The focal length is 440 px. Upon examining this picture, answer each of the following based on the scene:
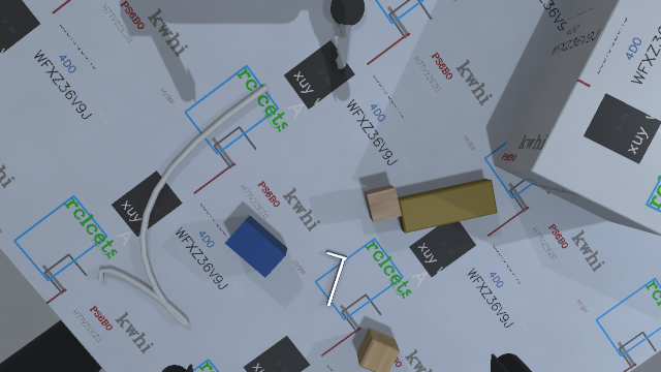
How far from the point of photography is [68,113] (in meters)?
0.349

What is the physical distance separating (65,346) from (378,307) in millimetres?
417

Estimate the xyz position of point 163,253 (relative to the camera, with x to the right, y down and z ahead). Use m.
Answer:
(-0.136, 0.055, 0.363)

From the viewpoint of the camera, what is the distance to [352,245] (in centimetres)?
36.9

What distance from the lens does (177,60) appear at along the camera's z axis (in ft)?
1.140

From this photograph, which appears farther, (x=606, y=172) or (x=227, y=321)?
(x=227, y=321)

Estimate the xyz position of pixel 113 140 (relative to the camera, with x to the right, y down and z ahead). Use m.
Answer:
(-0.172, -0.036, 0.352)

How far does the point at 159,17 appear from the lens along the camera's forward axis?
344mm

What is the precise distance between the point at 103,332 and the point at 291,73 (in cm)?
26.3

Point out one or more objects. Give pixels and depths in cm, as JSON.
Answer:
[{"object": "block", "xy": [257, 246], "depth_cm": 34.1}, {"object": "box", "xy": [598, 115], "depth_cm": 30.1}, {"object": "cube", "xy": [382, 203], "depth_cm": 34.3}, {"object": "hex key", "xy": [337, 275], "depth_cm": 36.7}]

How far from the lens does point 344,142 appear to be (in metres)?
0.359

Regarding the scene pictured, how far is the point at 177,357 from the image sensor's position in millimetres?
373

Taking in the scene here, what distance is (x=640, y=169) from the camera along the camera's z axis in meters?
0.306

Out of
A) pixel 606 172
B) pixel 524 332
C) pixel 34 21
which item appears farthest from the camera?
pixel 524 332

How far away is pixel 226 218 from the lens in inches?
14.26

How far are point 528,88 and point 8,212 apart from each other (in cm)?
42.9

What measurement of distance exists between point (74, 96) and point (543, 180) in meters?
0.359

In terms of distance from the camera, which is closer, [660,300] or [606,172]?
[606,172]
